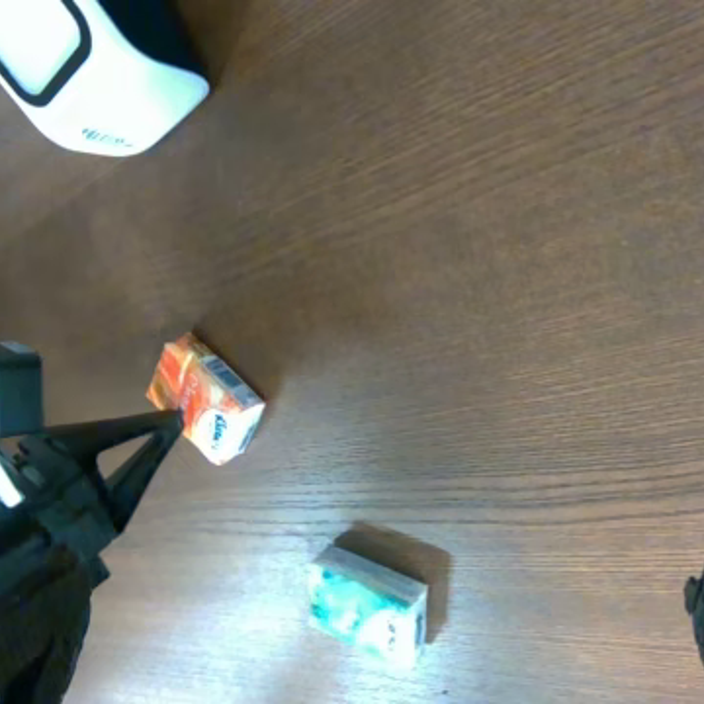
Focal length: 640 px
Does reaching the orange-and-white box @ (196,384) mean moving the hand left or right? left
How far must the jaws travel forward to reach the level of the orange-and-white box in inches? Number only. 11.3
